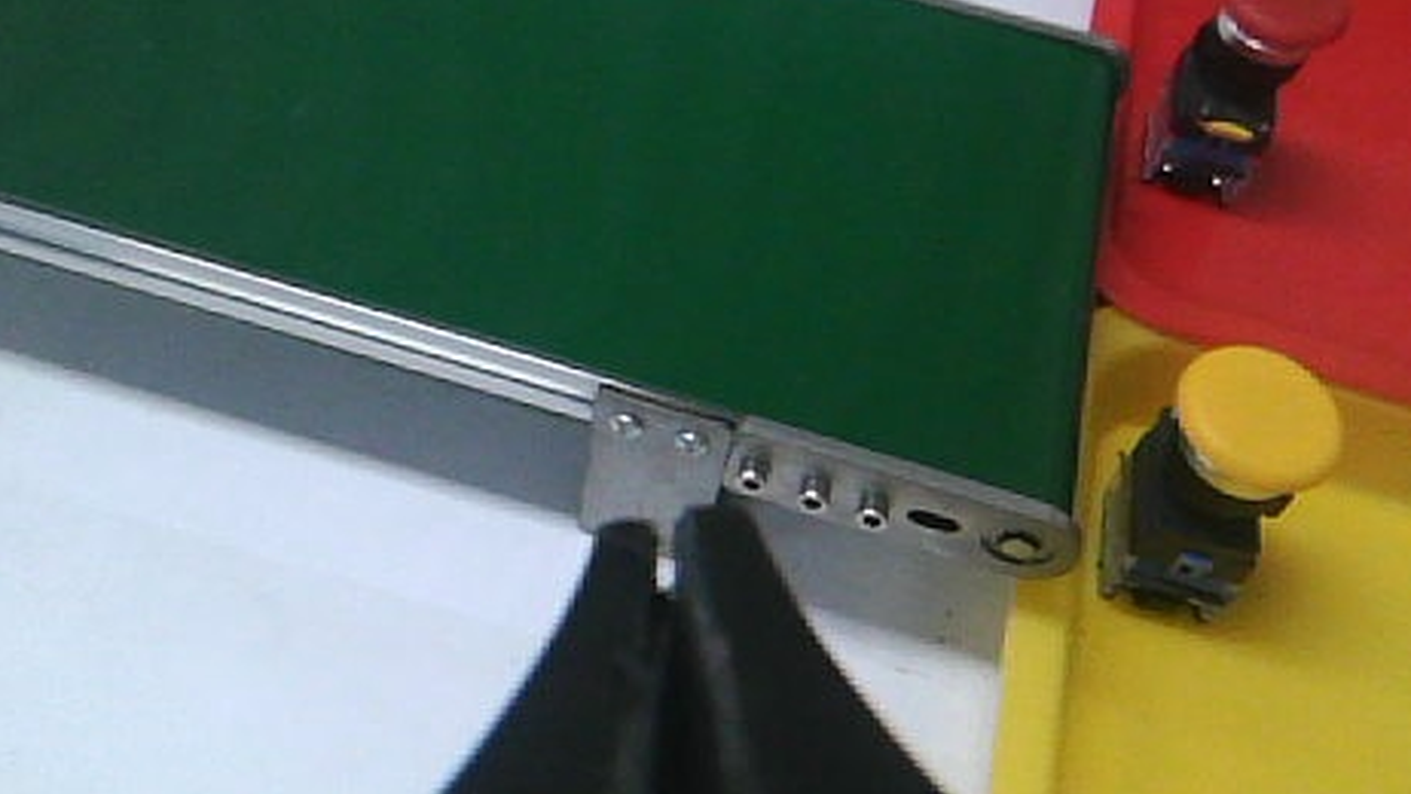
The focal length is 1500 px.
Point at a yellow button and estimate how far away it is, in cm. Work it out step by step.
Position in the image: (1256, 413)
Endpoints: (1187, 434), (1337, 404)
Size in the image = sqrt((1337 - 1187)^2 + (434 - 404)^2) = 153 px
Actual size ≈ 3.5 cm
Depth = focal length * actual size / size in the image = 1500 * 3.5 / 153 = 34.3 cm
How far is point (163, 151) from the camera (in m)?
0.367
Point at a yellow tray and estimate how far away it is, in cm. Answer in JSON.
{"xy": [1369, 780], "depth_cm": 37.4}
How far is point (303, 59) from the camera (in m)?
0.390
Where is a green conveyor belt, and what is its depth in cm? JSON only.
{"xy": [630, 154], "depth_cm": 38.3}
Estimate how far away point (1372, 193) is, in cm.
49.7
